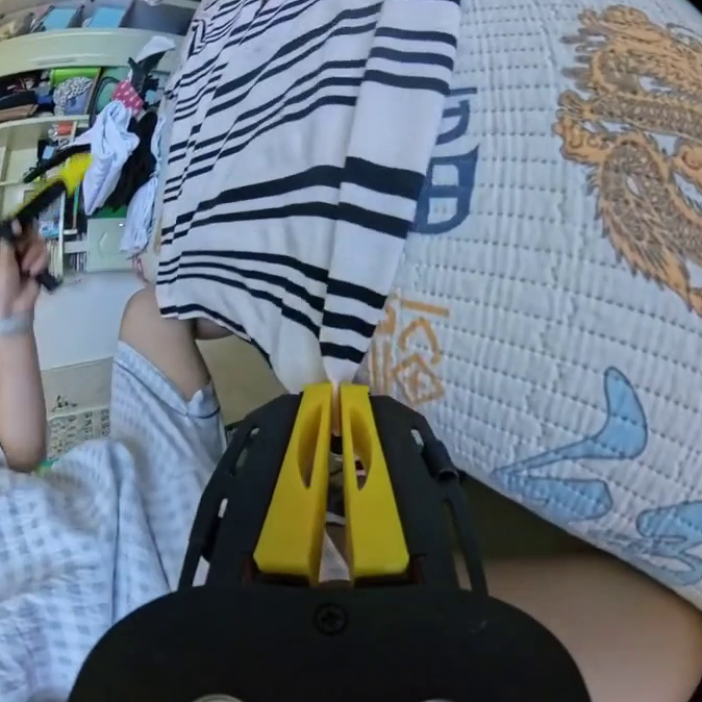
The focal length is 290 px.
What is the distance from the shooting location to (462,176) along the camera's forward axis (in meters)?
0.159

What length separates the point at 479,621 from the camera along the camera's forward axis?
3.7 centimetres

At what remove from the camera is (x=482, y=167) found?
0.151 metres

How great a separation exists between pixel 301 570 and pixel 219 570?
19 millimetres

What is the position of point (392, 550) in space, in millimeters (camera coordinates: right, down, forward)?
(10, 45, 57)

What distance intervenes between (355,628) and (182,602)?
34 mm

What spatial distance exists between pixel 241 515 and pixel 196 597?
0.025 meters

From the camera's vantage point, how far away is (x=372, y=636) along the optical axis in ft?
0.115

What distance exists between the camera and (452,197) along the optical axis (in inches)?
6.52

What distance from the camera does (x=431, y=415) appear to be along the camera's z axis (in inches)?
7.92

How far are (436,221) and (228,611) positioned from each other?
204 millimetres

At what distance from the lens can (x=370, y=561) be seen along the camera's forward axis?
54mm

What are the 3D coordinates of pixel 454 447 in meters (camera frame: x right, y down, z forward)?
(0.076, 0.068, 0.198)

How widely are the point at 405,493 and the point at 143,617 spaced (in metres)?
0.069

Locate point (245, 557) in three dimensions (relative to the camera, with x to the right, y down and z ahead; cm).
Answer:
(-2.4, 4.6, 5.3)

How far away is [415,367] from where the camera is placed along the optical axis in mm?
200

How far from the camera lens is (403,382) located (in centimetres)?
21.0
